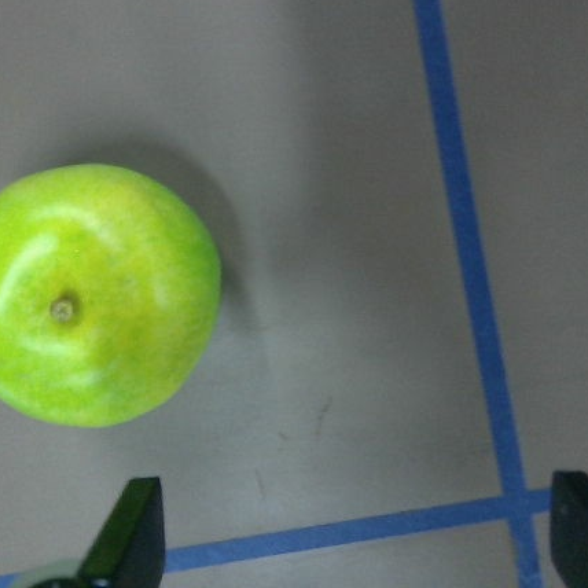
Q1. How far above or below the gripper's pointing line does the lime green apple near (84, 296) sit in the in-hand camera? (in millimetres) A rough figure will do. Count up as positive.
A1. +43

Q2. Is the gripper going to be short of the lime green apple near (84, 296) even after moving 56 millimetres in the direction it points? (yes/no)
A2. No

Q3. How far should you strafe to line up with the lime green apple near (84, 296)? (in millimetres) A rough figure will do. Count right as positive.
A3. -78

